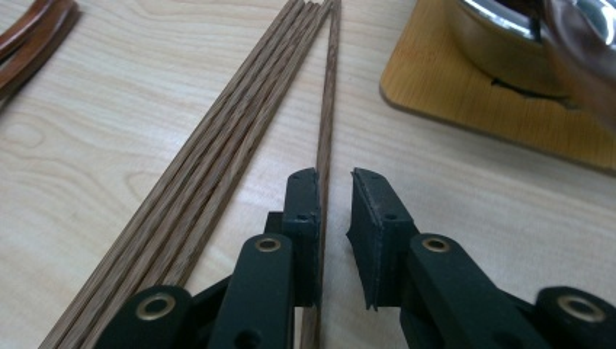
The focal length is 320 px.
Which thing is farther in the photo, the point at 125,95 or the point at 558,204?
the point at 125,95

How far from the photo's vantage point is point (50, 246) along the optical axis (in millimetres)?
129

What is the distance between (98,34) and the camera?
0.596ft

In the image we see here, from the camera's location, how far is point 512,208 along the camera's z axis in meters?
0.119

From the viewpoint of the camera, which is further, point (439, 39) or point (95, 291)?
point (439, 39)

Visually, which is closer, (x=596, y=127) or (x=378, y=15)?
(x=596, y=127)

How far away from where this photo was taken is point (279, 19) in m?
0.168

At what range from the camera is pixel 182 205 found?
0.128 metres

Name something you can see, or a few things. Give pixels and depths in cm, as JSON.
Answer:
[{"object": "single chopstick", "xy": [326, 109], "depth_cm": 14.3}, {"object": "metal bowl", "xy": [523, 37], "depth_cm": 9.0}]

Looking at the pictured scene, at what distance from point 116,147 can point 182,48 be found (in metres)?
0.064

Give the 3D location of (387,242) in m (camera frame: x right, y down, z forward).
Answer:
(0.019, 0.016, 0.073)

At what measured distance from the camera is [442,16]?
0.158 m

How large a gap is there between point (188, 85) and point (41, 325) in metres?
0.116

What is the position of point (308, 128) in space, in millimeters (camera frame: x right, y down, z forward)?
(1, -20, 142)

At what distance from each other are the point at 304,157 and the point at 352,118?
0.029 m

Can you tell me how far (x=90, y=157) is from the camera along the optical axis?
14.6 cm

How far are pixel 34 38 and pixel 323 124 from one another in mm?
173

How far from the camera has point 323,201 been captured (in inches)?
4.96
